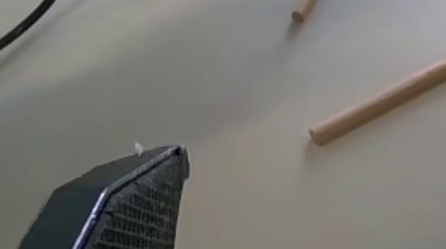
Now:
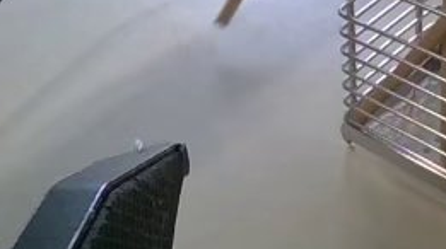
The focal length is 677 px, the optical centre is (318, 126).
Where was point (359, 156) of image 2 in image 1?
out of view
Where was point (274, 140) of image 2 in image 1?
[429, 50]
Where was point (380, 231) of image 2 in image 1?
out of view
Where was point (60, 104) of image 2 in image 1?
out of view
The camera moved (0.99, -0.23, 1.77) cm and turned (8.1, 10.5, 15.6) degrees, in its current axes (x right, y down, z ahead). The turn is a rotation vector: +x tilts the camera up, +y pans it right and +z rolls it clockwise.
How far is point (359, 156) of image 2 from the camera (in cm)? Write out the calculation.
Same point in image 1: out of view, so can't triangulate
Depth by eye ≈ 34.9 cm
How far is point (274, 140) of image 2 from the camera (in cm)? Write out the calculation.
Same point in image 1: (429, 50)
Lens distortion: small
Without the rotation = (429, 50) rotated by (-8.1, -10.5, -15.6) degrees = (294, 136)
Disparity in x = 294 - 274 = 20 px
Pixels from centre = 294 - 318 = -24 px
Depth = (focal length · move right - pixels from centre · move ahead) / disparity = (677 · 0.99 - (-24) · 1.77) / 20 = (670.23 - (-42.48)) / 20 = 712.71 / 20 = 35.6 cm
